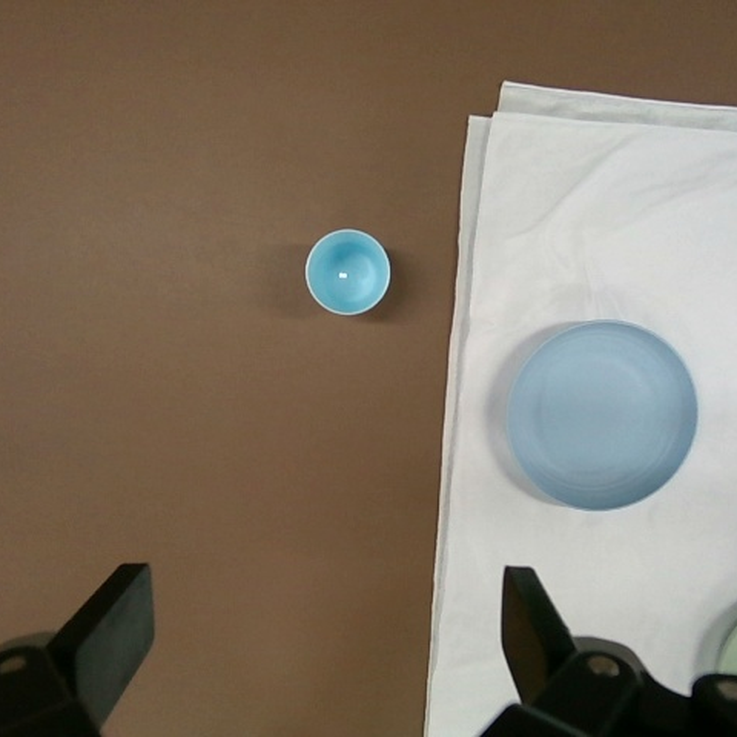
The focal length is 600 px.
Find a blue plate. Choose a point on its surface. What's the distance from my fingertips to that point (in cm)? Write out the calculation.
Where the fingertips would meet: at (326, 600), depth ≈ 16.4 cm
Blue plate: at (604, 415), depth ≈ 62.4 cm
Forward = object depth - fingertip depth = 62.4 - 16.4 = 46.0 cm
Right of the fingertips ≈ 26.3 cm
Down from the fingertips ≈ -2.0 cm
Straight-line distance = √(forward² + right² + down²) = √(46.0² + 26.3² + (-2.0)²) = 53.0 cm
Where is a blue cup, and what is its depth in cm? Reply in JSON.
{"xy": [346, 271], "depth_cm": 60.7}
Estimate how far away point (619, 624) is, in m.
0.65
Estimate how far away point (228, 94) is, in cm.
60.5
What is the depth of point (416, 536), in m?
0.65
